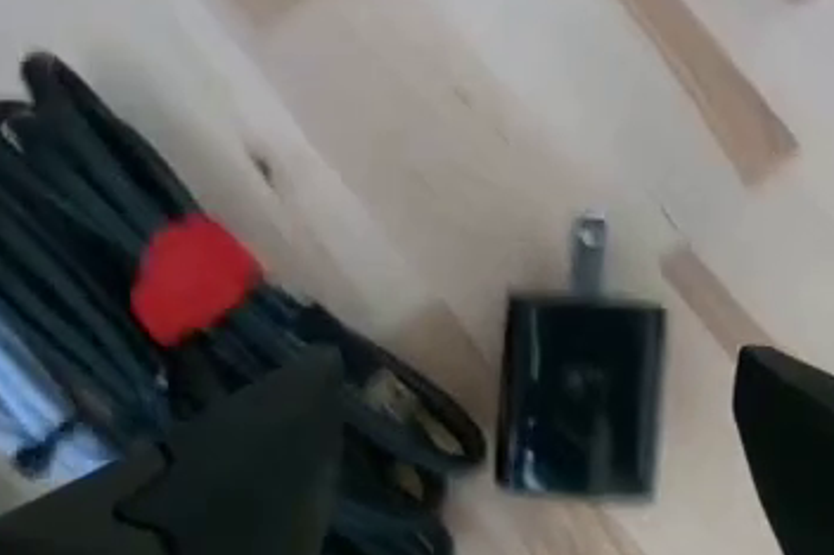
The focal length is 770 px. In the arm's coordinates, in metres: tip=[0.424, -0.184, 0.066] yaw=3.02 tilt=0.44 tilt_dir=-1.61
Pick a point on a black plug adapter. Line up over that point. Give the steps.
Black plug adapter: pixel (584, 392)
Spot straight below the gripper: (538, 366)
Gap right in the image ≈ 0.008 m
Gap up in the image ≈ -0.005 m
Image right, in the arm's axes = (cos(yaw), sin(yaw)) = (cos(3.02), sin(3.02)) = (-0.993, 0.121)
Image up, in the arm's axes = (-sin(yaw), cos(yaw)) = (-0.121, -0.993)
Move = gap right · image right + gap up · image up = 0.008 · (-0.993, 0.121) + (-0.005) · (-0.121, -0.993) = (-0.007, 0.006) m
New position = tip + move = (0.424, -0.184) + (-0.007, 0.006) = (0.417, -0.178) m
Length of the move = √((-0.007)² + 0.006²) = 0.009 m
Lined up to begin with (within 0.02 m)? 0.009 < 0.02, so yes
